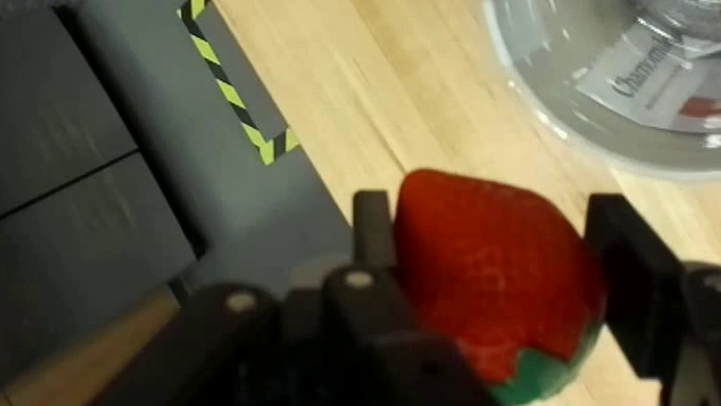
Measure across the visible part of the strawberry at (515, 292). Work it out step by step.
Actual size ≈ 5.3 cm
Edge pixels: (403, 180), (583, 360)
Apparent size = √((583 - 403)² + (360 - 180)²) = 255 px
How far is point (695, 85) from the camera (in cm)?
22.4
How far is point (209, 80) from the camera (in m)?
2.295
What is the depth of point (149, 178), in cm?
259.0
